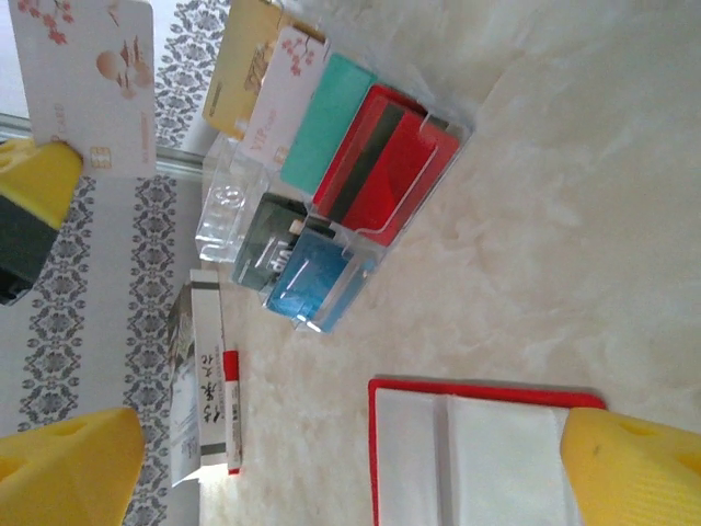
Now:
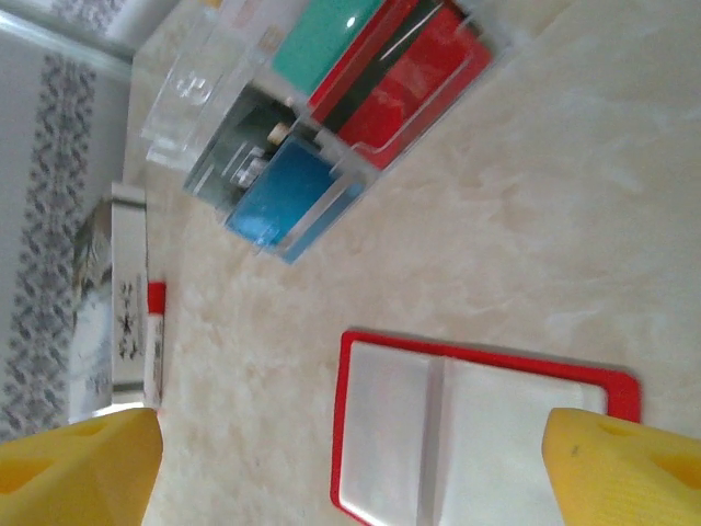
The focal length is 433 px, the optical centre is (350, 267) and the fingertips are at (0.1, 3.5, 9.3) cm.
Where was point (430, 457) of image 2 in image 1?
[445, 491]
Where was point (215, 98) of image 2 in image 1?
[247, 202]
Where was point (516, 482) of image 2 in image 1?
[513, 509]
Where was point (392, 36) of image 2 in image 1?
[368, 141]
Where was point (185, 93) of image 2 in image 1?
[225, 201]
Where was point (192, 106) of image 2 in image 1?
[231, 210]
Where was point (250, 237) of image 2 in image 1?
[289, 314]
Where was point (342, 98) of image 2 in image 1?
[338, 195]
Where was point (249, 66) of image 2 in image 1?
[266, 176]
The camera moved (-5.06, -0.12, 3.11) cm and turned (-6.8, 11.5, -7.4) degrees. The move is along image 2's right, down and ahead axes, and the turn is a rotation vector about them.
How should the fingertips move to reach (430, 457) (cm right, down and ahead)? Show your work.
In image 1: (445, 491)
Lens distortion: small
With the camera's turn undone = (445, 491) rotated by (6.8, -11.5, 7.4) degrees = (330, 430)
Parallax in x = 330 − 430 = -100 px
Pixels from centre = 330 − 350 = -20 px
Depth = (focal length × move right − pixels from centre × move ahead) / parallax = (433 × (-5.06) − (-20) × 3.11) / (-100) = (-2190.98 − (-62.2)) / (-100) = -2128.78 / (-100) = 21.3 cm
Right of the camera = (x − centre x) × depth / focal length = (430 − 350) × 21.3 / 433 = 3.9 cm
Down from the camera = (y − centre y) × depth / focal length = (457 − 267) × 21.3 / 433 = 9.3 cm
Offset = (right, down, depth) − fingertips = (3.9, 9.3, 21.3) − (0.1, 3.5, 9.3) = (3.8, 5.8, 12.0) cm
Between the fingers? no
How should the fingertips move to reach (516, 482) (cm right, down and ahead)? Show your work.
In image 1: (513, 509)
Lens distortion: small
With the camera's turn undone = (513, 509) rotated by (6.8, -11.5, 7.4) degrees = (388, 448)
Parallax in x = 388 − 516 = -128 px
Pixels from centre = 388 − 350 = 38 px
Depth = (focal length × move right − pixels from centre × move ahead) / parallax = (433 × (-5.06) − 38 × 3.11) / (-128) = (-2190.98 − 118.18) / (-128) = -2309.16 / (-128) = 18.0 cm
Right of the camera ≈ 7.0 cm
Down from the camera ≈ 9.1 cm
Offset = (right, down, depth) − fingertips = (7.0, 9.1, 18.0) − (0.1, 3.5, 9.3) = (6.9, 5.6, 8.7) cm
Between the fingers? no
